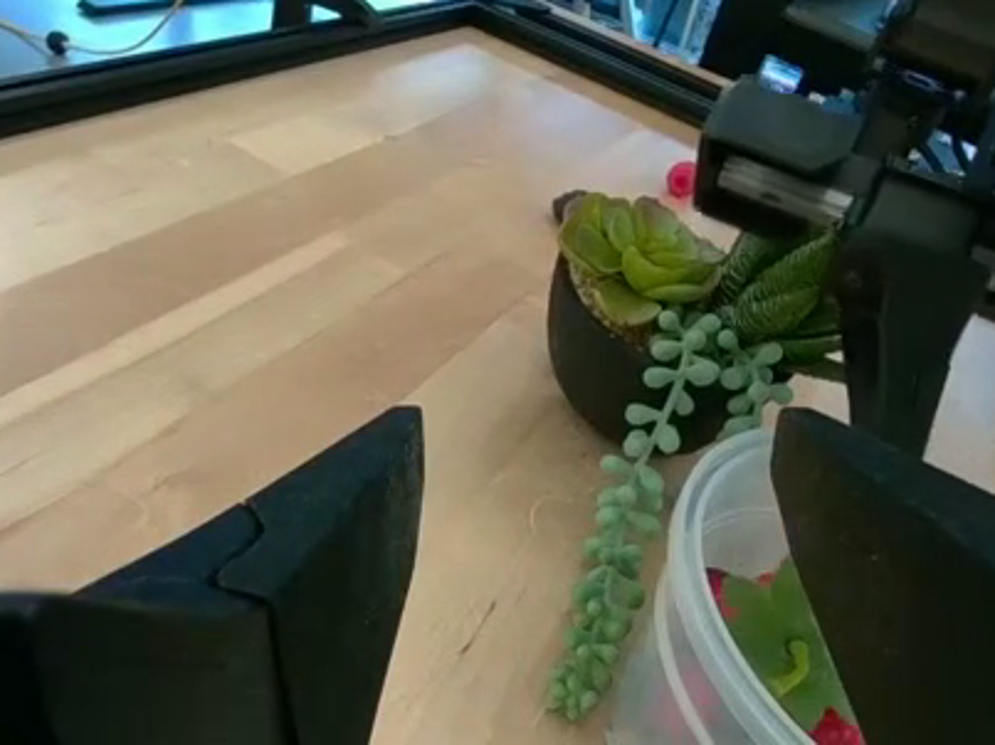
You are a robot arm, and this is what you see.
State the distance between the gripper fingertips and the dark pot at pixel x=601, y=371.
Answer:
about 7.4 in
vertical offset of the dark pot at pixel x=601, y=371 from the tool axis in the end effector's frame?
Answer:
down by 2.6 in
